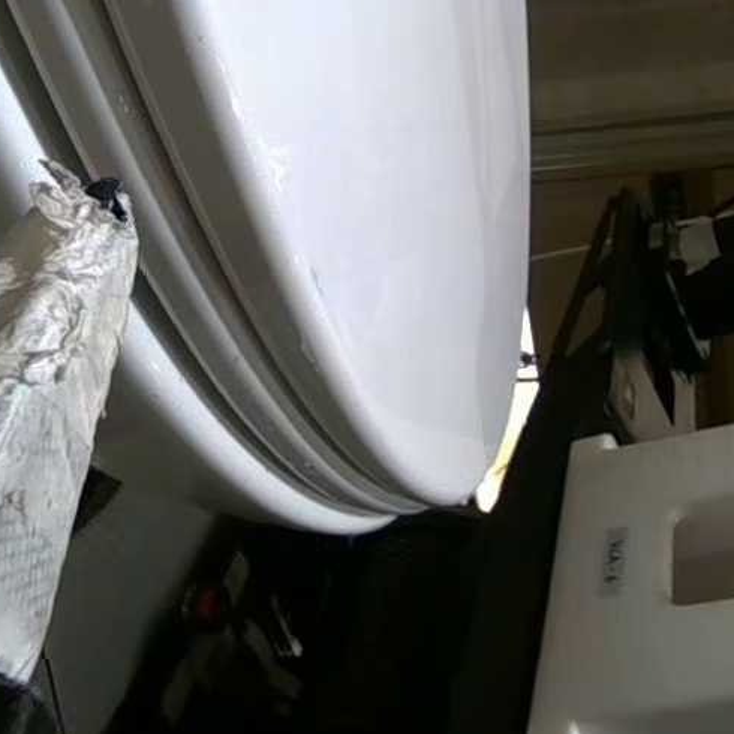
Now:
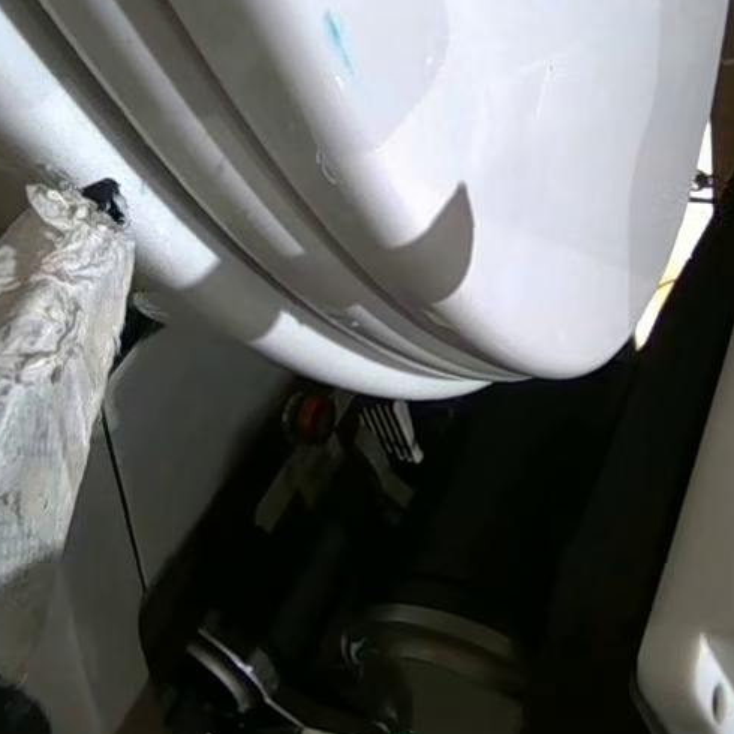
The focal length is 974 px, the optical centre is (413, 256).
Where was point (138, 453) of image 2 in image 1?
[63, 648]
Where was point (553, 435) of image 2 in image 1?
[429, 590]
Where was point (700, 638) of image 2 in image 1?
[571, 727]
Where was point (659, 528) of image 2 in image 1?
[528, 646]
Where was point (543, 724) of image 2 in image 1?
out of view
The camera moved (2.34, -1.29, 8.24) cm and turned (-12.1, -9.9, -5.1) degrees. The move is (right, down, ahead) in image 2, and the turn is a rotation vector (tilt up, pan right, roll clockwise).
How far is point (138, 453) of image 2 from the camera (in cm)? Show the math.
Match in image 1: (63, 648)
Lens distortion: small
Without the rotation = (63, 648) rotated by (12.1, 9.9, 5.1) degrees = (236, 391)
Shift in x = 236 − 138 = 98 px
Pixels from centre = 236 − 413 = -177 px
Depth = (focal length × move right − pixels from centre × move ahead) / shift = (974 × 2.34 − (-177) × 8.24) / 98 = (2279.16 − (-1458.48)) / 98 = 3737.64 / 98 = 38.1 cm
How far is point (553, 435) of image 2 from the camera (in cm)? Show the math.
Match in image 1: (429, 590)
Lens distortion: small
Without the rotation = (429, 590) rotated by (12.1, 9.9, 5.1) degrees = (575, 383)
Shift in y = 383 − 435 = -52 px
Pixels from centre = 383 − 256 = 127 px
Depth = (focal length × move down − pixels from centre × move ahead) / shift = (974 × (-1.29) − 127 × 8.24) / (-52) = (-1256.46 − 1046.48) / (-52) = -2302.94 / (-52) = 44.3 cm
